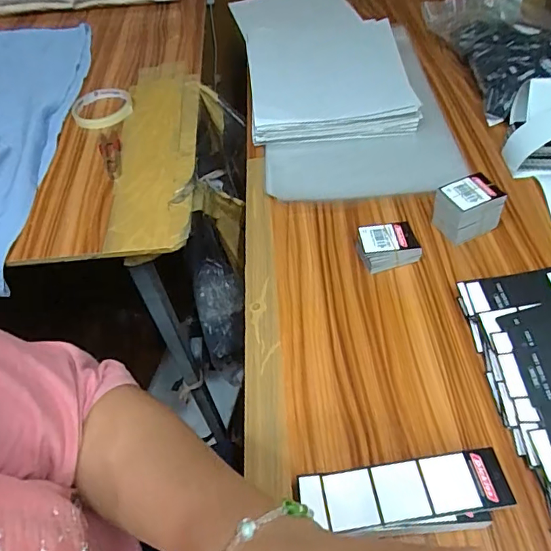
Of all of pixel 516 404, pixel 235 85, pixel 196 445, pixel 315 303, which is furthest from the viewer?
pixel 235 85

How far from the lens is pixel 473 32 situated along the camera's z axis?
0.673 meters

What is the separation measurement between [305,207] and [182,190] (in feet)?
0.481

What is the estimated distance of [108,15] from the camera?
957 mm

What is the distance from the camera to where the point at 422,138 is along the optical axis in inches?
23.71

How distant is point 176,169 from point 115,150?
95 millimetres

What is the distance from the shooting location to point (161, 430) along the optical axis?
0.273 meters

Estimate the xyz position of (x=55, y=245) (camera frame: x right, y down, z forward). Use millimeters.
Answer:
(-237, -32, 513)

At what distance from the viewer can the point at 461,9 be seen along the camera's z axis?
0.743 m

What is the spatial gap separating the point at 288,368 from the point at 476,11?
67.1 cm

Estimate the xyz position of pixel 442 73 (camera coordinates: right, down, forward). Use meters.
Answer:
(0.248, -0.301, 0.707)

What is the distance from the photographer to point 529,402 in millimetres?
352

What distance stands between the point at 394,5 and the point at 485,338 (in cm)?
77.1

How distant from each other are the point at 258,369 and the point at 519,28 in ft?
1.806

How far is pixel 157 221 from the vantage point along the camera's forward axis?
530 mm

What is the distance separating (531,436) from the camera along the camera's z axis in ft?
1.117

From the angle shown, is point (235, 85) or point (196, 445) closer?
point (196, 445)

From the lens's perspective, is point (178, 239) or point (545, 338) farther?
point (178, 239)

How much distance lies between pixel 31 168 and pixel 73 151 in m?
0.058

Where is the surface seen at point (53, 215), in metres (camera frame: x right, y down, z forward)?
(-0.255, -0.069, 0.546)

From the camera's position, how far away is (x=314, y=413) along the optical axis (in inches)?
14.77

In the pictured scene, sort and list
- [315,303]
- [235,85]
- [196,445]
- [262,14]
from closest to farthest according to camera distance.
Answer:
[196,445] → [315,303] → [262,14] → [235,85]
